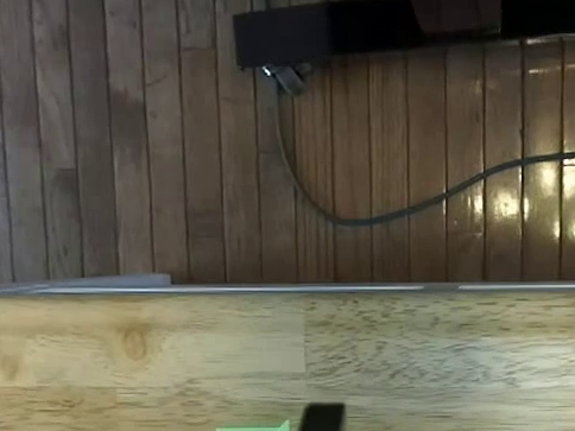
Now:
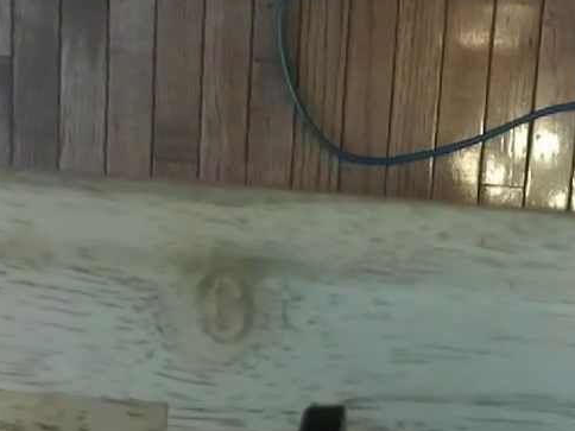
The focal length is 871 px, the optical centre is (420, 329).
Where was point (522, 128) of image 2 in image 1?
[477, 185]
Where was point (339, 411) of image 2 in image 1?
on the gripper
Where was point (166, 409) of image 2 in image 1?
[114, 391]
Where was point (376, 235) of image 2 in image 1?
[192, 312]
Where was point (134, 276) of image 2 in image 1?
[96, 337]
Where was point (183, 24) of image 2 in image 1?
[204, 130]
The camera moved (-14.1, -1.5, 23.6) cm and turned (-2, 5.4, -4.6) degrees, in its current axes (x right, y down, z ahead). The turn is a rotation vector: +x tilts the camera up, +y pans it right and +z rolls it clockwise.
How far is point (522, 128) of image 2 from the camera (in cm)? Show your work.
In image 1: (477, 185)
Lens distortion: small
Corrected for the turn = (477, 185) rotated by (2, -5.4, 4.6) degrees = (408, 156)
Parallax in x = 408 - 522 = -114 px
Pixels from centre = 408 - 420 = -12 px
Depth = (focal length × move right - pixels from centre × move ahead) / parallax = (871 × (-14.1) - (-12) × 23.6) / (-114) = (-12281.1 - (-283.2)) / (-114) = -11997.9 / (-114) = 105.2 cm
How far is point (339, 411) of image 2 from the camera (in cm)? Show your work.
In image 1: it moves with the camera, so can't triangulate
Depth ≈ 15.1 cm
